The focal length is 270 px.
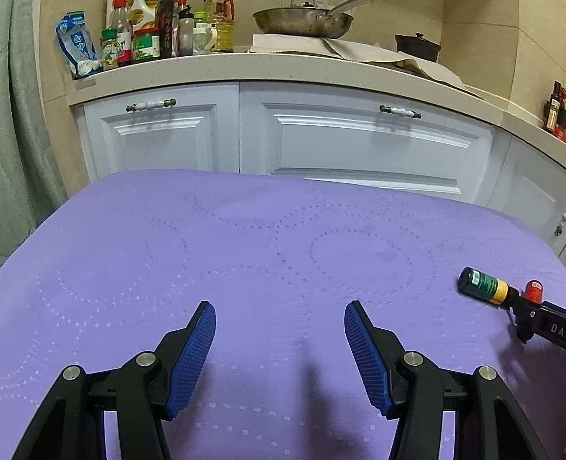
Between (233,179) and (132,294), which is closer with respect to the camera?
(132,294)

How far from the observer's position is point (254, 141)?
615 millimetres

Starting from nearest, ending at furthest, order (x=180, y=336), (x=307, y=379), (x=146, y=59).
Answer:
(x=180, y=336) < (x=307, y=379) < (x=146, y=59)

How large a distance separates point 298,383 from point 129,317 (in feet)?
0.436

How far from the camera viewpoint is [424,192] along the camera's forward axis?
29.69 inches

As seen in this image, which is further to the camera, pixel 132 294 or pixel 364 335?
pixel 132 294

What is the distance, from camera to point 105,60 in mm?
430

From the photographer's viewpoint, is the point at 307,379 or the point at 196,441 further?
the point at 307,379

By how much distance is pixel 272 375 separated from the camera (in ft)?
0.496

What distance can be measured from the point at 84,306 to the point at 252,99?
0.527m

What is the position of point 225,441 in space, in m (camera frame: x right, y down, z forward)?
(-0.032, 0.117, 0.113)

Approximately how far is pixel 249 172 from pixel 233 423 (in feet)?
1.968

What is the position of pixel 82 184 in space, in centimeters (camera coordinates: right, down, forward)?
(-52.9, -12.8, 56.2)

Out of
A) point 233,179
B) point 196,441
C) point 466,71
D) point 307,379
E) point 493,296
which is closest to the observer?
point 196,441

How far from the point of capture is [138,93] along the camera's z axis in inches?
19.15

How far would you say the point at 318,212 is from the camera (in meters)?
0.305

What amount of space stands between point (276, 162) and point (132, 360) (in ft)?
2.035

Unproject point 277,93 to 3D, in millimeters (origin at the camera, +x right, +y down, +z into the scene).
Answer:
(-13, -306, 548)

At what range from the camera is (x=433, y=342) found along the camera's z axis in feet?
0.558

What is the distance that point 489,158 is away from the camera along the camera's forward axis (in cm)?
69.5

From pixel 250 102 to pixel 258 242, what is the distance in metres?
0.426

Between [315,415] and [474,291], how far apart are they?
18.1cm

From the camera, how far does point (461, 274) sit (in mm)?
217
